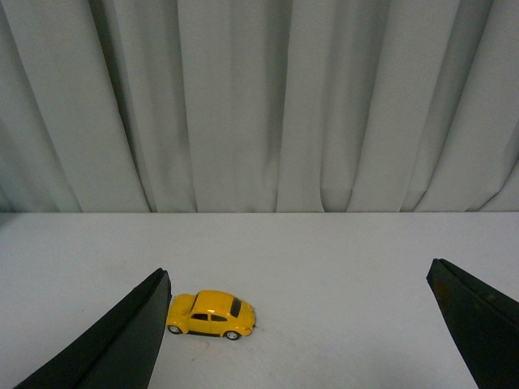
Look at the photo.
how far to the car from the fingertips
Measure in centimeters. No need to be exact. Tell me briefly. I estimate 29 cm.
